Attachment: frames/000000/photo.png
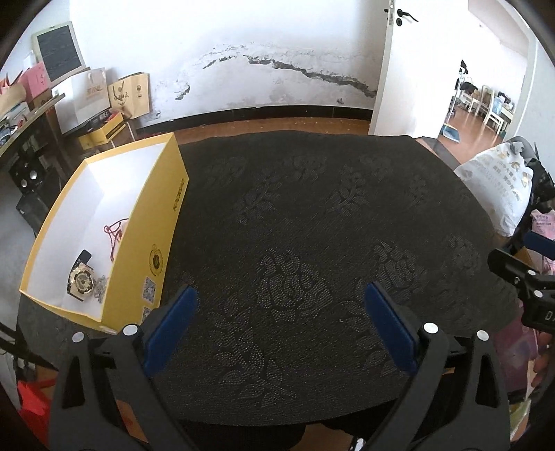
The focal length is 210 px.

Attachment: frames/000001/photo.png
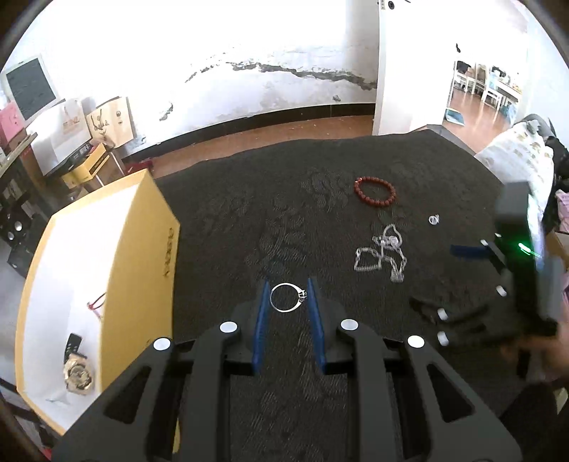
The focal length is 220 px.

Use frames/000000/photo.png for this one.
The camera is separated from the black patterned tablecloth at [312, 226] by thirteen inches.
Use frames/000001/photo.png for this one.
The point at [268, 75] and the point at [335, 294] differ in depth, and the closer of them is the point at [335, 294].
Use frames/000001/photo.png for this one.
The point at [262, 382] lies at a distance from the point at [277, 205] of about nine inches.
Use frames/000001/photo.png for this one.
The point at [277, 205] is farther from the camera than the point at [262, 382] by six inches.
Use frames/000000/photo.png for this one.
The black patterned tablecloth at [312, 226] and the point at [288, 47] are fifty-eight inches apart.
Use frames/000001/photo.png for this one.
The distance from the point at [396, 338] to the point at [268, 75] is sixty inches.
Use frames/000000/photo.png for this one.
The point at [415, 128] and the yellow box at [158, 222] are seventy-two inches apart.
